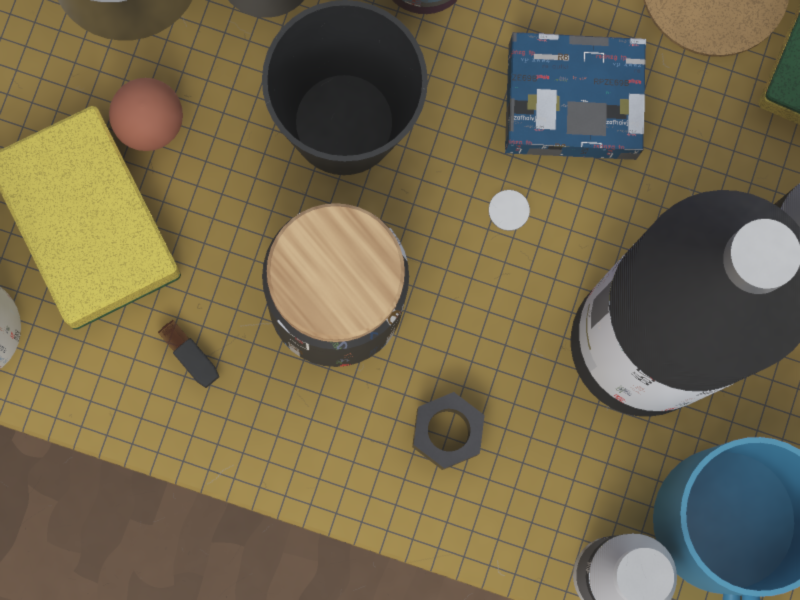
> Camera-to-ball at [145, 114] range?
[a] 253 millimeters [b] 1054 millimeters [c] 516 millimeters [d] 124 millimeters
b
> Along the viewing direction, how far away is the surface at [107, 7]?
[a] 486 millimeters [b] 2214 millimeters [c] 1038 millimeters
c
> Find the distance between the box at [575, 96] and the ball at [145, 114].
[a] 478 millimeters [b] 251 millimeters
b
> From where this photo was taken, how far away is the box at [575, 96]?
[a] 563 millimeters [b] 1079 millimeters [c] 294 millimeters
b
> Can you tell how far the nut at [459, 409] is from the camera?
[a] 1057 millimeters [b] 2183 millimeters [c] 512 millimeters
a
